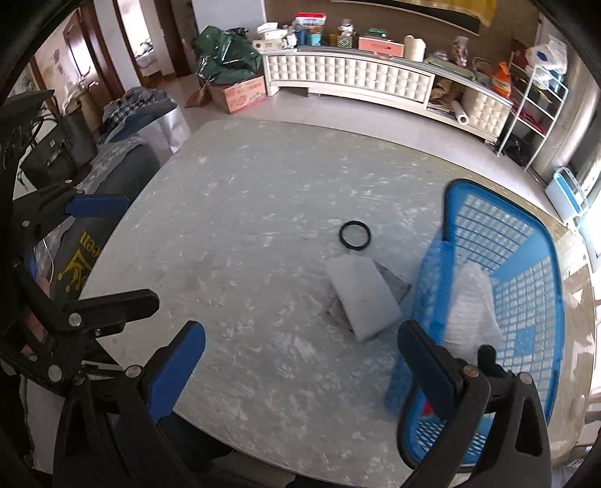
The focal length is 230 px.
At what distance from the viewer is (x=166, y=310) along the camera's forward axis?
28.2 cm

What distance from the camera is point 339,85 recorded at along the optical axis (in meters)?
1.20

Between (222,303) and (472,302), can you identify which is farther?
(222,303)

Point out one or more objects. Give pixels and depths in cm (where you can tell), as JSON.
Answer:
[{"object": "cardboard box", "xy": [240, 94], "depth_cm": 122.2}, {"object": "black ring", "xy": [355, 234]}, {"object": "blue plastic basket", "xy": [526, 262]}, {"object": "grey cloth", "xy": [394, 285]}, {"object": "grey marbled table", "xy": [244, 210], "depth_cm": 35.4}]

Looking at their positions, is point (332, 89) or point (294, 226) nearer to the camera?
point (294, 226)

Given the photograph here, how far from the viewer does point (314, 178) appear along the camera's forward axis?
0.38m

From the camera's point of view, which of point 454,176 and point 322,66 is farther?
point 322,66

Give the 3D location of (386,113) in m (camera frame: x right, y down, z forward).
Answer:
(0.551, -0.932, 1.225)

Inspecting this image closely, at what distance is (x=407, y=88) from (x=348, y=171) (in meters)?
1.27

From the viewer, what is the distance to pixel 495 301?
0.24m

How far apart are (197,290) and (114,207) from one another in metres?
0.18

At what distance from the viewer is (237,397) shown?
227 millimetres

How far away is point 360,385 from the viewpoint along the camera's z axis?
0.745 ft

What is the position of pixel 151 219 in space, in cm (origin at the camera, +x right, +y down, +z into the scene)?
(-28.5, -6.8, 36.3)

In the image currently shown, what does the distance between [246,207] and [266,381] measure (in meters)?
0.26

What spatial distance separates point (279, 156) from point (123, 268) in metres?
0.36

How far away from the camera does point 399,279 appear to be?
281 mm

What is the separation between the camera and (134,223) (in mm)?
362
